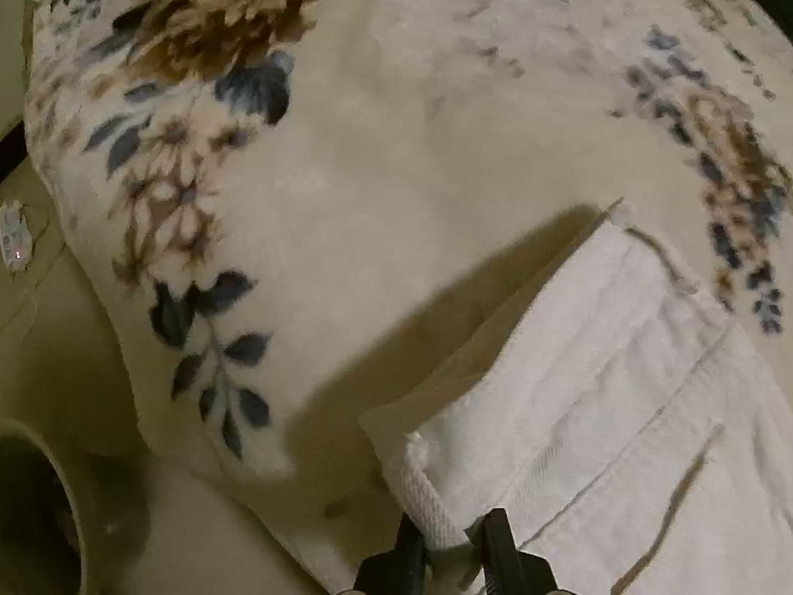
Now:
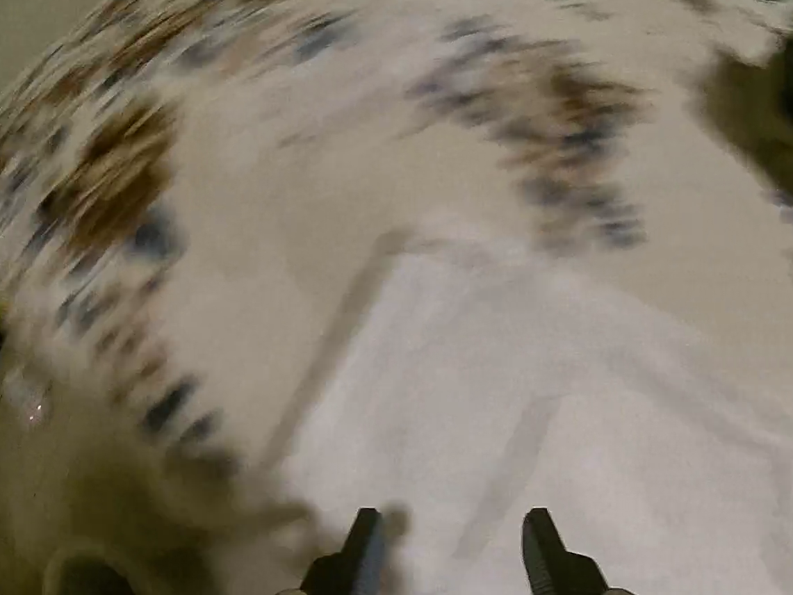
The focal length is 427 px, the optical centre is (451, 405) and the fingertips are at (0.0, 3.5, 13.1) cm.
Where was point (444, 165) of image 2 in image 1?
[639, 163]
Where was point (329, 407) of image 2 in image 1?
[493, 377]
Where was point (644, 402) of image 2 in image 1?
[759, 491]
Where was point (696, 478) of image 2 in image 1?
[765, 578]
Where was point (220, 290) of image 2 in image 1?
[331, 180]
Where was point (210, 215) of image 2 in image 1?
[344, 89]
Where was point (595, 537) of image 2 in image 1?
out of view
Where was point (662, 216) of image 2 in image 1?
out of view
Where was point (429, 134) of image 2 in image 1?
[628, 125]
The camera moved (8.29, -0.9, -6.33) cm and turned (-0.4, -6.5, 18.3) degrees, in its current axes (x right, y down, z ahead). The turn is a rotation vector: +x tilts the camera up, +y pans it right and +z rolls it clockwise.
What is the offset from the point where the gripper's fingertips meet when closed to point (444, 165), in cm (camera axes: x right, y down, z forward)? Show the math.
Match in image 1: (639, 163)
Lens distortion: too large to triangulate
Depth by eye ≈ 23.2 cm
Right of the camera ≈ -0.4 cm
Down from the camera ≈ -14.7 cm
From the fingertips = (right, down, depth) - fingertips = (-0.4, -14.7, 23.2) - (0.0, 3.5, 13.1) = (-0.4, -18.2, 10.1) cm
Between the fingers? no
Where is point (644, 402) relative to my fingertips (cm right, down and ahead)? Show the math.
Match in image 1: (759, 491)
Lens distortion: too large to triangulate
Depth by eye ≈ 23.1 cm
Right of the camera ≈ 11.3 cm
Down from the camera ≈ -0.1 cm
From the fingertips = (right, down, depth) - fingertips = (11.3, -0.1, 23.1) - (0.0, 3.5, 13.1) = (11.3, -3.6, 10.0) cm
Between the fingers? no
